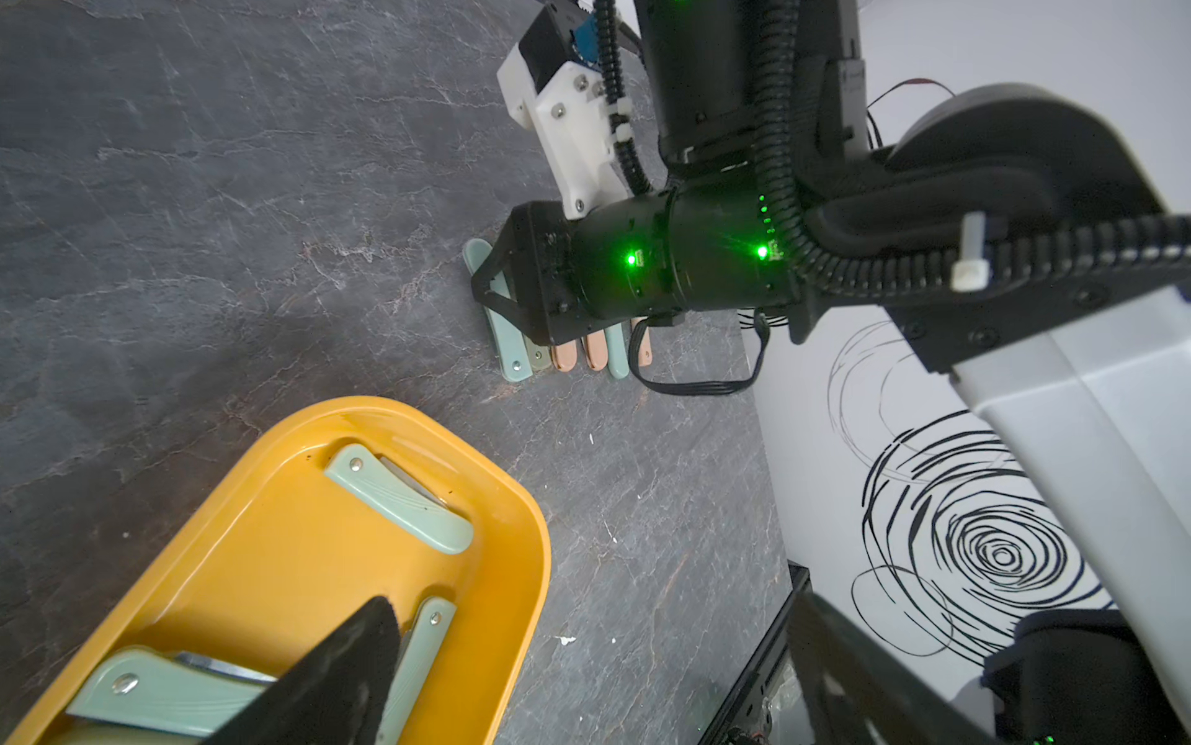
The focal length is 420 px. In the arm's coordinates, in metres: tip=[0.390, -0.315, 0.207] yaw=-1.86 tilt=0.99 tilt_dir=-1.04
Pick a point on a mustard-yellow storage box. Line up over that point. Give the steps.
Mustard-yellow storage box: pixel (290, 536)
Spot straight below the gripper: (338, 526)
Offset right in the picture ≈ -0.021 m
Offset up in the picture ≈ -0.002 m
Picture right, in the arm's axes = (cos(yaw), sin(yaw)) = (cos(-1.86), sin(-1.86)) = (-0.285, -0.958)
Picture up, in the arm's axes = (-sin(yaw), cos(yaw)) = (0.958, -0.285)
Move = offset right × picture right + offset up × picture up = -0.021 × (-0.285, -0.958) + (-0.002) × (0.958, -0.285) = (0.004, 0.021) m
New position = tip + move = (0.390, -0.315) + (0.004, 0.021) = (0.394, -0.294) m
Length of the move = √(0.004² + 0.021²) = 0.021 m
Lined up already (within 0.02 m)? 0.021 ≥ 0.02, so no
